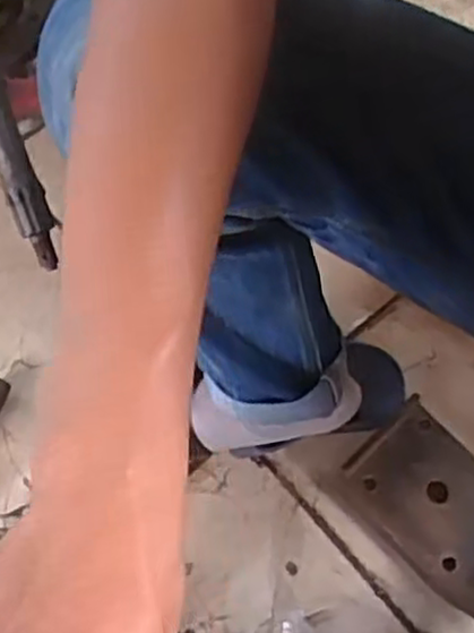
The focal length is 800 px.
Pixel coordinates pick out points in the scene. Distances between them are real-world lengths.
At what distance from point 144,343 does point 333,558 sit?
487 millimetres

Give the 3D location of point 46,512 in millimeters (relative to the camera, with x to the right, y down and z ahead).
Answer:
(-65, 66, 277)

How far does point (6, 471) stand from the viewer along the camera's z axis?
2.416ft

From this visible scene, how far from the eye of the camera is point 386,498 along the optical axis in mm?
694

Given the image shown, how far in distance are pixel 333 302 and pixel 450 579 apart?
269 millimetres

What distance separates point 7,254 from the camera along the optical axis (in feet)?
2.680

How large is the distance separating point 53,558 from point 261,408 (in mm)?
341

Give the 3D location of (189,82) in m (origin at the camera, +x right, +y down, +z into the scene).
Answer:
(-0.017, -0.084, 0.280)

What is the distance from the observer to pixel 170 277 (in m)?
0.277

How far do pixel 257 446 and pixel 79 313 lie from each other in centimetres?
44.4

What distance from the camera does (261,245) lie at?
0.449 metres

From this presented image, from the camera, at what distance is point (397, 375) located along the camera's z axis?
2.359 feet

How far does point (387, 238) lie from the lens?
16.16 inches

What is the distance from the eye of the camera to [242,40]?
0.283 metres

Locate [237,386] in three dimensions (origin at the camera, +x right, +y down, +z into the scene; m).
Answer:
(0.000, 0.050, 0.588)

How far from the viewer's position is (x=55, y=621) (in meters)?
0.269

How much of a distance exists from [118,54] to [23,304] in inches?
21.28
